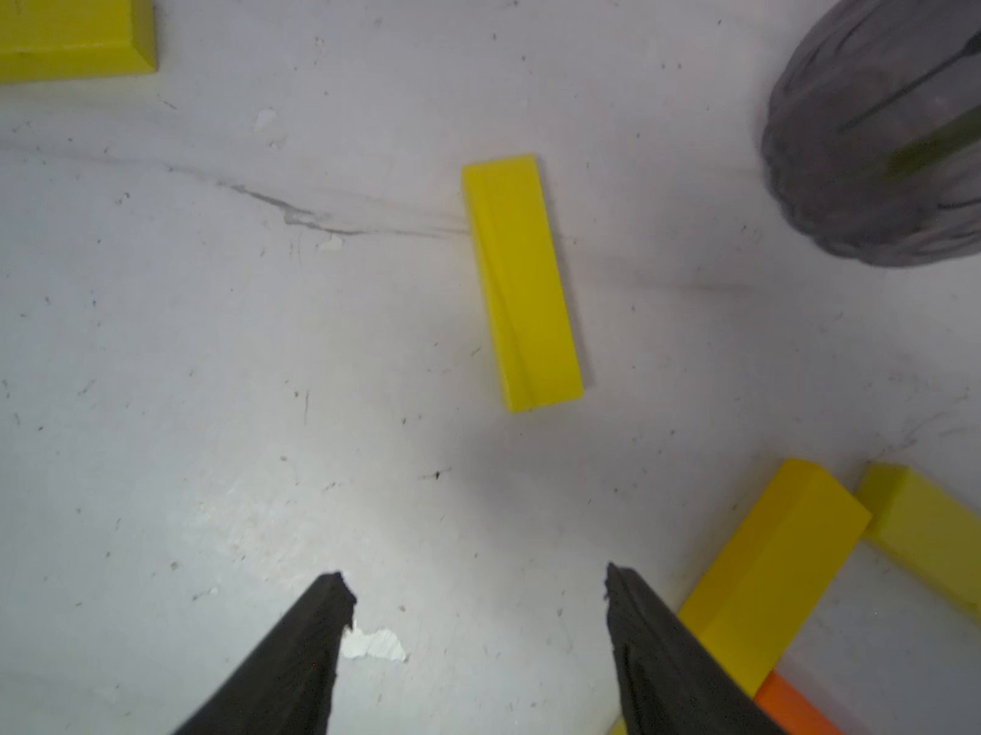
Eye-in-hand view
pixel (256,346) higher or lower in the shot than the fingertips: higher
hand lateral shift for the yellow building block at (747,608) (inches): right by 4
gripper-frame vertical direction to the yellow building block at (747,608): down
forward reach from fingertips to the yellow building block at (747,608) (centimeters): 4
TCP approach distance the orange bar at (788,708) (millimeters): 21
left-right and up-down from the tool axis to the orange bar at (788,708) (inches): right by 5, down by 3
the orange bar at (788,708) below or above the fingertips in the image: below
